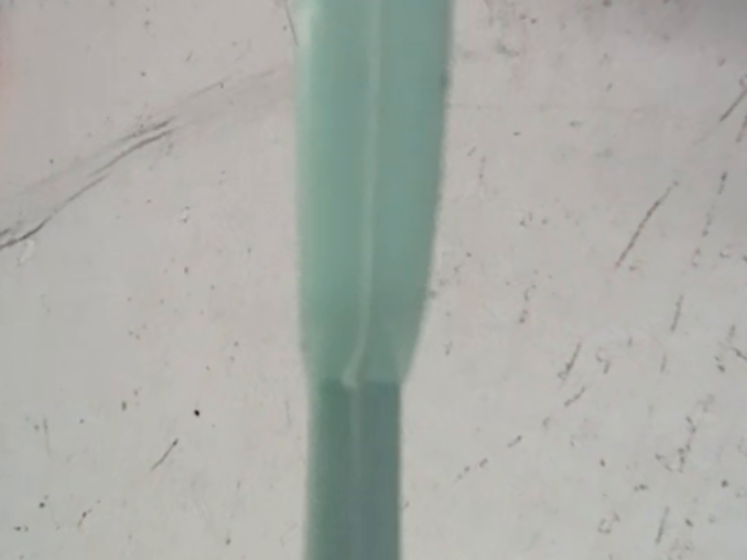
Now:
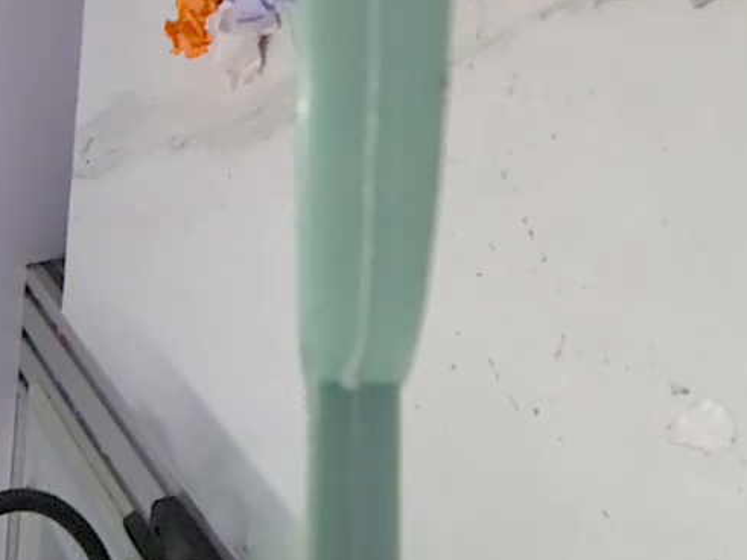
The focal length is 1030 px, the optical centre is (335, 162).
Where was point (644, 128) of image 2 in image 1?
out of view
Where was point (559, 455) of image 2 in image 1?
out of view
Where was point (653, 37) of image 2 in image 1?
out of view
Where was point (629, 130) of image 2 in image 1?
out of view
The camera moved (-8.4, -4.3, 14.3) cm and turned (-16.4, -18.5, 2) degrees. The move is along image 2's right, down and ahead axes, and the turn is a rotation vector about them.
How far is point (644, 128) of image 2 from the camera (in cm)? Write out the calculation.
Same point in image 1: out of view, so can't triangulate
Depth ≈ 25.5 cm
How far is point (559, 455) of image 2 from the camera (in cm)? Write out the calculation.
Same point in image 1: out of view, so can't triangulate
Depth ≈ 28.4 cm
